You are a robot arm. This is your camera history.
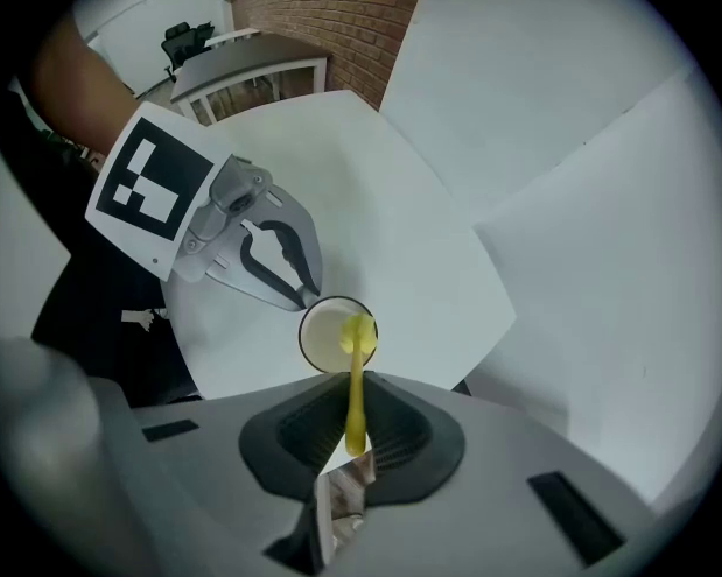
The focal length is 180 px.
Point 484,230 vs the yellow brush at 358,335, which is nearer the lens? In the comparison between point 484,230 and the yellow brush at 358,335, the closer to the camera is the yellow brush at 358,335.
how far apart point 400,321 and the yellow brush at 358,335 The direct distance between point 400,321 and the yellow brush at 358,335 works out to 149 mm.
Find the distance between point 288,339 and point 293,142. Point 288,339 and point 293,142 are 390 mm apart.
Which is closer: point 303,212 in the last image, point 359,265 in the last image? Between point 303,212 in the last image and point 359,265 in the last image, the one that comes first in depth is point 303,212 in the last image.
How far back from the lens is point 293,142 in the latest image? The range from the camera to point 293,142 in the latest image is 294 mm.
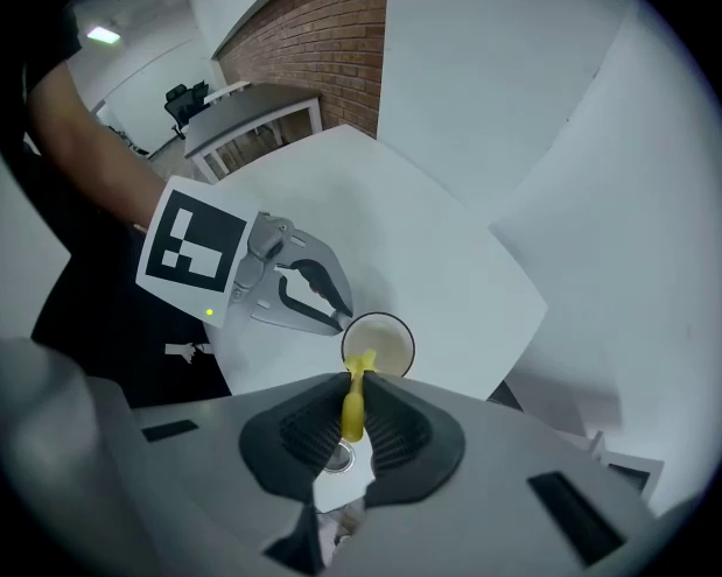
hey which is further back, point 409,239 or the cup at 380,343 Between point 409,239 and the cup at 380,343, the greater distance from the camera belongs to point 409,239.
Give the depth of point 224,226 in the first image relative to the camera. Point 224,226 in the first image sits 101 mm from the camera.
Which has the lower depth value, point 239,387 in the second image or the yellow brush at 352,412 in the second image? Between the yellow brush at 352,412 in the second image and point 239,387 in the second image, the nearer to the camera turns out to be the yellow brush at 352,412 in the second image.
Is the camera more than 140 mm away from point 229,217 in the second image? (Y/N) N.
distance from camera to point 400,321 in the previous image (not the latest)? The camera sees point 400,321 in the previous image (not the latest) at a depth of 282 mm.
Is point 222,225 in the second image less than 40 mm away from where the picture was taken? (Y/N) N.
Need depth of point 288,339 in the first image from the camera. Seen from the camera, point 288,339 in the first image lies at a depth of 246 mm.
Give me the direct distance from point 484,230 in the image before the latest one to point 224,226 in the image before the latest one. The direct distance between point 484,230 in the image before the latest one and point 224,226 in the image before the latest one works out to 465 mm.
